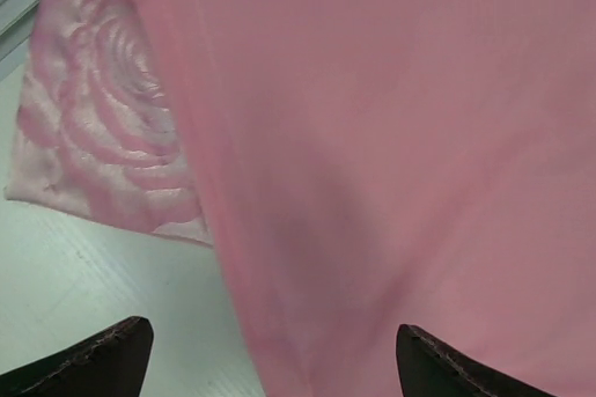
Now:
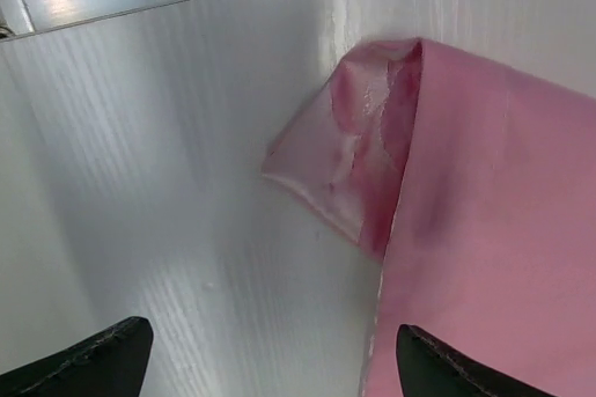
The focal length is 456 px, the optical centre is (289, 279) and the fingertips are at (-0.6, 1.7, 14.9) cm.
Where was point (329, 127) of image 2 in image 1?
[32, 152]
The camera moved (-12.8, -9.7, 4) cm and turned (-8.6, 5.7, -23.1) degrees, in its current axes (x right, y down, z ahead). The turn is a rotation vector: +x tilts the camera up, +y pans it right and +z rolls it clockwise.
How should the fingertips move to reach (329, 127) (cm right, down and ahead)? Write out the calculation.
Same point in image 1: (32, 152)
Lens distortion: small
With the camera's turn undone = (32, 152) rotated by (8.6, -5.7, 23.1) degrees = (44, -50)
Disparity in x = 44 - 329 = -285 px
Pixels from centre = 44 - 289 = -245 px
Depth = (focal length * move right - pixels from centre * move ahead) / disparity = (456 * (-12.8) - (-245) * 4) / (-285) = (-5836.8 - (-980)) / (-285) = -4856.8 / (-285) = 17.0 cm
Right of the camera = (x - centre x) * depth / focal length = (329 - 289) * 17.0 / 456 = 1.5 cm
Down from the camera = (y - centre y) * depth / focal length = (127 - 279) * 17.0 / 456 = -5.7 cm
From the fingertips = (right, down, depth) - fingertips = (1.5, -5.7, 17.0) - (-0.6, 1.7, 14.9) = (2.1, -7.4, 2.1) cm
Between the fingers? no
